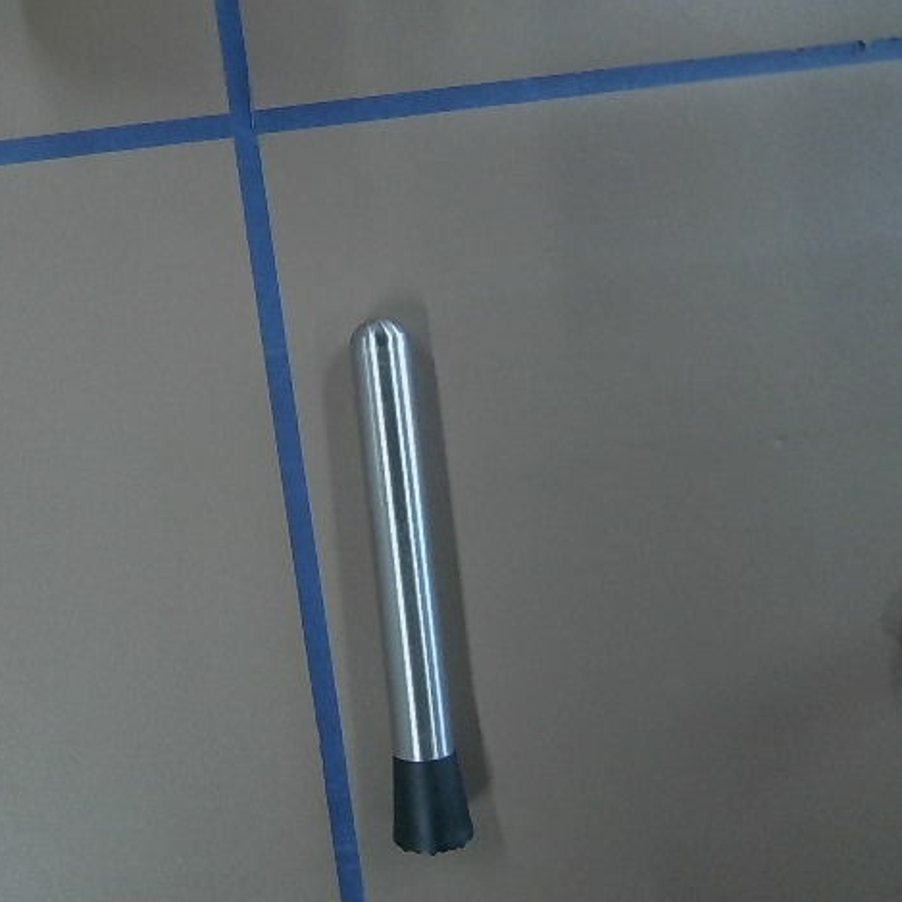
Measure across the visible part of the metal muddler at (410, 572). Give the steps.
Real size: about 21.0 cm
Opposite edges: (388, 319), (435, 853)
Size in pixels = sqrt((435 - 388)^2 + (853 - 319)^2) = 536 px
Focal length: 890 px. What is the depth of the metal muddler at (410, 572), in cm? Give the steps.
Distance from the camera = focal length * real size / size in pixels = 890 * 21.0 / 536 = 34.9 cm
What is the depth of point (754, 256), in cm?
37.7
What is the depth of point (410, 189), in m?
0.368
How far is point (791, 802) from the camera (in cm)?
38.1
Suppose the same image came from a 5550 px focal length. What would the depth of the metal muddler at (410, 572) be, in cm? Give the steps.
Distance from the camera = focal length * real size / size in pixels = 5550 * 21.0 / 536 = 217.4 cm
